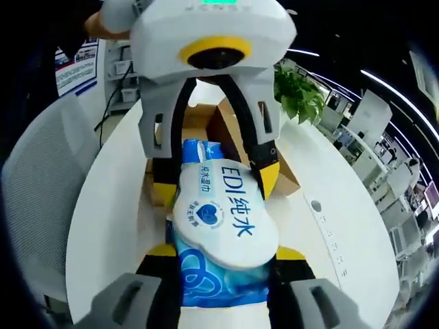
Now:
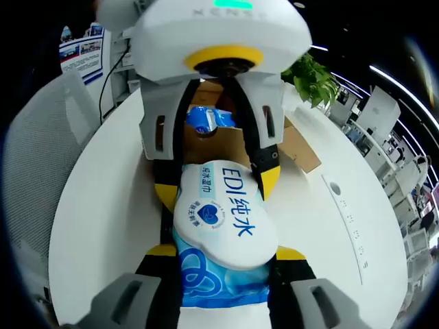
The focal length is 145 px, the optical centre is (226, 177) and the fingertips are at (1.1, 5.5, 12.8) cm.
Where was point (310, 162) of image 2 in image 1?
[290, 186]
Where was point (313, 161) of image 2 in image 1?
[293, 185]
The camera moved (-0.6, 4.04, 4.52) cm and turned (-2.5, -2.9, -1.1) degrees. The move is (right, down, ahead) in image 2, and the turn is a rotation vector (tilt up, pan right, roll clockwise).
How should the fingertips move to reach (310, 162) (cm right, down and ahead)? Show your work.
In image 1: (290, 186)
Lens distortion: too large to triangulate
Depth by eye: about 23.4 cm
Right of the camera: about 15.6 cm
Down from the camera: about -2.9 cm
From the fingertips = (right, down, depth) - fingertips = (15.6, -2.9, 23.4) - (1.1, 5.5, 12.8) = (14.5, -8.4, 10.6) cm
Is that point where the fingertips would close? no
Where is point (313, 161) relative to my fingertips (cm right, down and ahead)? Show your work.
In image 1: (293, 185)
Lens distortion: too large to triangulate
Depth by eye: about 23.2 cm
Right of the camera: about 16.1 cm
Down from the camera: about -3.0 cm
From the fingertips = (right, down, depth) - fingertips = (16.1, -3.0, 23.2) - (1.1, 5.5, 12.8) = (15.0, -8.5, 10.4) cm
Is that point where the fingertips would close? no
